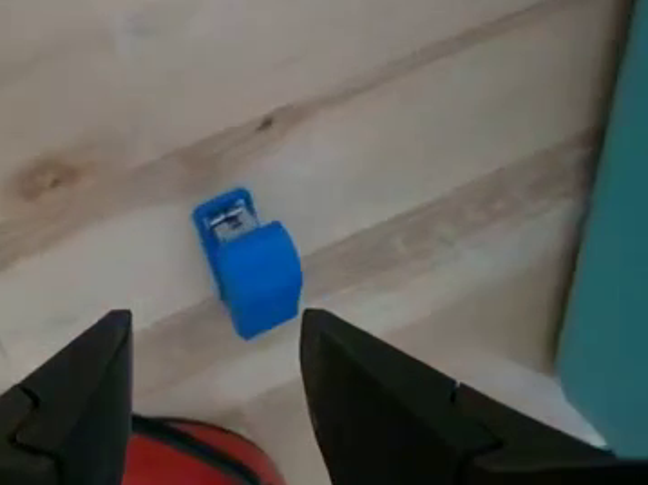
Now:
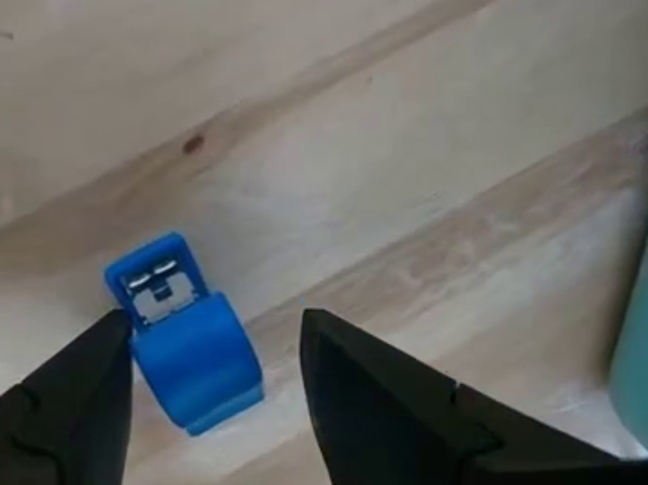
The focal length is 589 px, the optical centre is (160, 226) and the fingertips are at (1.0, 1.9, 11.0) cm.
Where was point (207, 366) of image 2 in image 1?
[263, 280]
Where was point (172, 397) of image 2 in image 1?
[235, 301]
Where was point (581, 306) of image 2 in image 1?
[533, 291]
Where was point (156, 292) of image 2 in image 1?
[230, 224]
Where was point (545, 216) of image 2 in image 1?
[506, 212]
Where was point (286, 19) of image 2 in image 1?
[337, 44]
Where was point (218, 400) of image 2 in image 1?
[268, 309]
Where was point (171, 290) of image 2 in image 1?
[241, 222]
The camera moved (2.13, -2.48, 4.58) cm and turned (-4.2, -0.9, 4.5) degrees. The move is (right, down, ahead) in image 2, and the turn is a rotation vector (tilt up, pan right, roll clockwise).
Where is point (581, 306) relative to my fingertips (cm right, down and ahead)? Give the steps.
Match in image 1: (533, 291)
Lens distortion: small
With the camera's turn undone = (533, 291) rotated by (4.2, 0.9, -4.5) degrees = (547, 218)
Disparity in y = 218 - 306 = -88 px
Pixels from centre = 218 - 226 = -8 px
Depth = (focal length × move down - pixels from centre × move ahead) / disparity = (589 × (-2.48) - (-8) × 4.58) / (-88) = (-1460.72 - (-36.64)) / (-88) = -1424.08 / (-88) = 16.2 cm
Right of the camera ≈ 11.8 cm
Down from the camera ≈ 2.2 cm
Offset = (right, down, depth) - fingertips = (11.8, 2.2, 16.2) - (1.0, 1.9, 11.0) = (10.8, 0.3, 5.2) cm
If I closed now, would that point be between the fingertips? no
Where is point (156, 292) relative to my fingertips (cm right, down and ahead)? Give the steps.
Match in image 1: (230, 224)
Lens distortion: small
With the camera's turn undone = (230, 224) rotated by (4.2, 0.9, -4.5) degrees = (238, 175)
Disparity in y = 175 - 292 = -117 px
Pixels from centre = 175 - 226 = -51 px
Depth = (focal length × move down - pixels from centre × move ahead) / disparity = (589 × (-2.48) - (-51) × 4.58) / (-117) = (-1460.72 - (-233.58)) / (-117) = -1227.14 / (-117) = 10.5 cm
Right of the camera = (x - centre x) × depth / focal length = (156 - 160) × 10.5 / 589 = -0.1 cm
Down from the camera = (y - centre y) × depth / focal length = (292 - 226) × 10.5 / 589 = 1.2 cm
Offset = (right, down, depth) - fingertips = (-0.1, 1.2, 10.5) - (1.0, 1.9, 11.0) = (-1.1, -0.7, -0.5) cm
If I closed now, would that point be between the fingertips? yes
